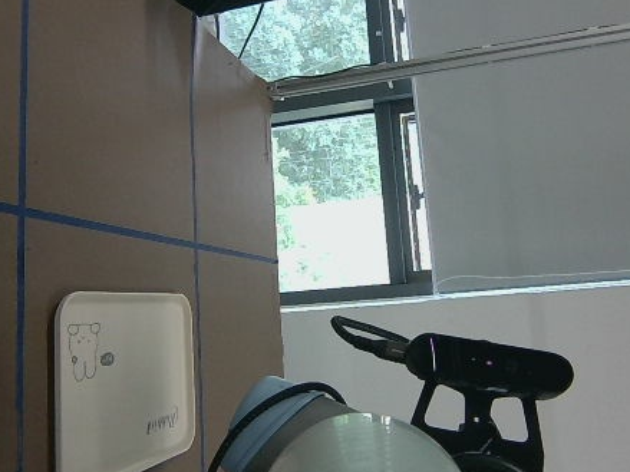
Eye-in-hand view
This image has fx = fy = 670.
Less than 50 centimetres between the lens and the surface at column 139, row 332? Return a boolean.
false

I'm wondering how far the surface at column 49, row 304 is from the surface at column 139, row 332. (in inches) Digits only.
7.1

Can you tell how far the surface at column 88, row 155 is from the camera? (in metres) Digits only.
0.809

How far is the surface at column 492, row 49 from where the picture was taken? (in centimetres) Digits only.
134.6

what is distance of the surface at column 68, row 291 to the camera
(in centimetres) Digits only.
75.2

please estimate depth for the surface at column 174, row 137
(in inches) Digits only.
40.6

